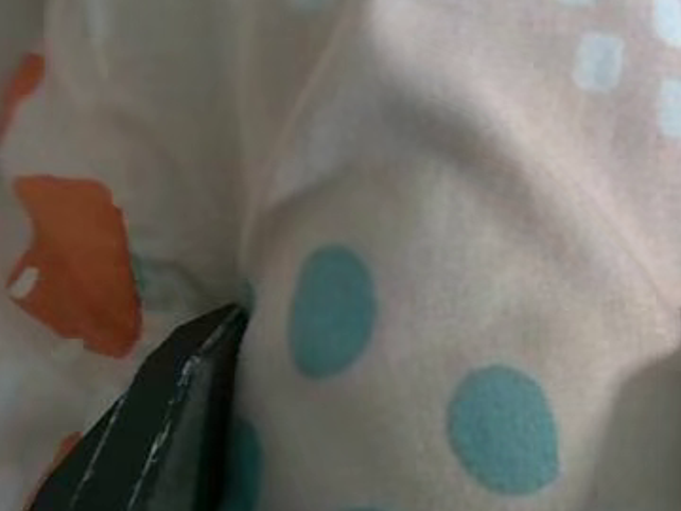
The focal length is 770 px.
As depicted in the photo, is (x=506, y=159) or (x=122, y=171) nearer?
(x=506, y=159)

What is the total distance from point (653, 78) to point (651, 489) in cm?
5.6

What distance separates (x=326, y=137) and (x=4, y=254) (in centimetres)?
6.5

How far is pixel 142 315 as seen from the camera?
0.400 feet

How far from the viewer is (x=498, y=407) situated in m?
0.079

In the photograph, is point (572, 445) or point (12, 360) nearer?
point (572, 445)

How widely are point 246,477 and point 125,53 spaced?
0.233 feet

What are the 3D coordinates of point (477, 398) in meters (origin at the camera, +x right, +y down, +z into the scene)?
(0.014, 0.015, 0.080)

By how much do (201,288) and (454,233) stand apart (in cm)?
4.9

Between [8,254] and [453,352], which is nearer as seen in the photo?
[453,352]

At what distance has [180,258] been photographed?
120 mm

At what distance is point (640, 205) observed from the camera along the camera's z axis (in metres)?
0.101

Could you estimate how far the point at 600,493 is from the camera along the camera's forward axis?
7.9 cm

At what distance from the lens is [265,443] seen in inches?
3.42

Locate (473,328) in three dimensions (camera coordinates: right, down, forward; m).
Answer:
(0.015, 0.008, 0.082)

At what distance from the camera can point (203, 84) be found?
122mm

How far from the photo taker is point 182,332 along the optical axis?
9.3cm

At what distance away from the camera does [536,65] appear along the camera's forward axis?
0.097 m

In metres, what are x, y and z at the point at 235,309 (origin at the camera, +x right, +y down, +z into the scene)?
(-0.013, 0.007, 0.097)

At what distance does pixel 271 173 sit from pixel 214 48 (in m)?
0.034

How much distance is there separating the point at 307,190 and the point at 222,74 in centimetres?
3.7
